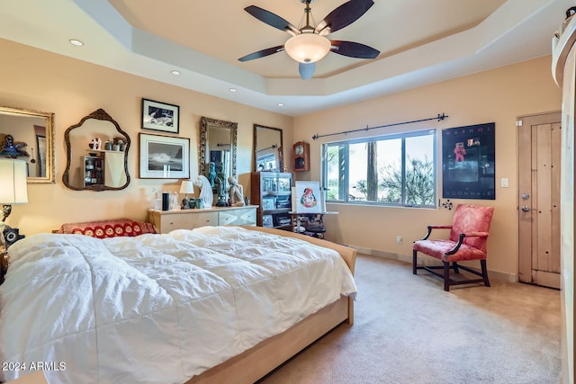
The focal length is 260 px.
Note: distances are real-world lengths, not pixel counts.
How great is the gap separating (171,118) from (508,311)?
4789 mm

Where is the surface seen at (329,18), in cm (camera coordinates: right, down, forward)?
(36, -149, 226)

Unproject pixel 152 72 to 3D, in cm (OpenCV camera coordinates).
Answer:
(-185, -163, 360)

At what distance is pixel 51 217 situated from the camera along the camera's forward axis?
3.05m

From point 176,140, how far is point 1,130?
73.0 inches

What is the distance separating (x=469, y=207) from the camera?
3584mm

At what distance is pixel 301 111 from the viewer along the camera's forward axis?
5.59 meters

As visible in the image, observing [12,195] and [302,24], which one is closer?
[12,195]

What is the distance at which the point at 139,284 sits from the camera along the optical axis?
126 cm

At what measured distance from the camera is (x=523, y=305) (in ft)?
8.91

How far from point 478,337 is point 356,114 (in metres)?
3.85

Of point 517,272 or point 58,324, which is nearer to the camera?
point 58,324

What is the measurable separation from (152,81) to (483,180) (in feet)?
16.0

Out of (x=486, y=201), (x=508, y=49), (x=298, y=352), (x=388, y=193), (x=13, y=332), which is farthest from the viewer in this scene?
(x=388, y=193)

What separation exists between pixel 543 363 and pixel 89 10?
15.0ft

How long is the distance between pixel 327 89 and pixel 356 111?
811mm

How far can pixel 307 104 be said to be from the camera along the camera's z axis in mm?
5051

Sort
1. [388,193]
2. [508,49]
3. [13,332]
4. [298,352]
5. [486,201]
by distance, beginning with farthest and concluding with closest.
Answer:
[388,193] → [486,201] → [508,49] → [298,352] → [13,332]

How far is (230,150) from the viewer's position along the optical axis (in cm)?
480

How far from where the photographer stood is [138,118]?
12.2ft

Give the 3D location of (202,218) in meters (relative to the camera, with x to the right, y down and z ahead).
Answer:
(-1.24, 0.39, 3.86)

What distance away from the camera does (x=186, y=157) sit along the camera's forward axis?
422 cm
